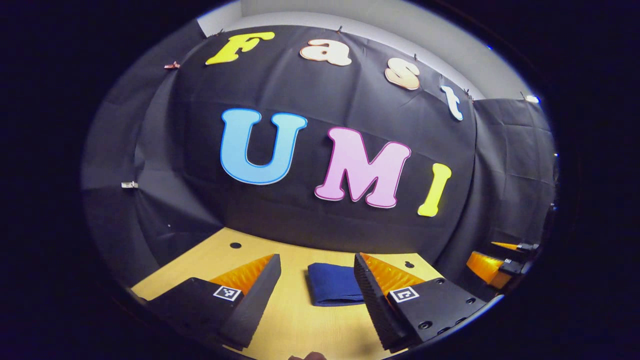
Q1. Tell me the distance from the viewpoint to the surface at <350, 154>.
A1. approximately 559 millimeters

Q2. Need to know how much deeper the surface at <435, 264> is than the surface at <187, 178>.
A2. approximately 156 millimeters

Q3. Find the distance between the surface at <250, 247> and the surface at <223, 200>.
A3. approximately 267 millimeters

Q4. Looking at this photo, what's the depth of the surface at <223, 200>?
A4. approximately 615 millimeters

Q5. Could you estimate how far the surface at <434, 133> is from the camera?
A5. approximately 559 millimeters

